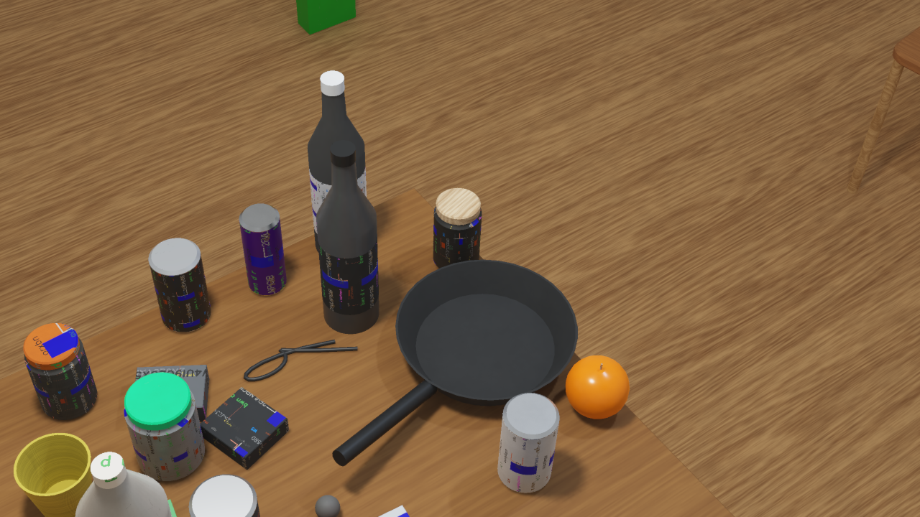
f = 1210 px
The photo places the ball at (x=327, y=506) at a depth of 4.7 feet.
The depth of the jar at (x=456, y=227) is 5.4 feet.
The distance of the ball at (x=327, y=506) from the jar at (x=456, y=227) is about 1.4 feet.
The bottle at (x=348, y=248) appears at a camera distance of 5.0 feet.
Looking through the camera, the spot at (x=238, y=265) is about 9.7 feet away.
The direct distance between the bottle at (x=348, y=248) and the spot at (x=238, y=265) works out to 5.0 feet.
Relative to the camera, the spot at (x=759, y=406) sits at a depth of 8.9 feet.
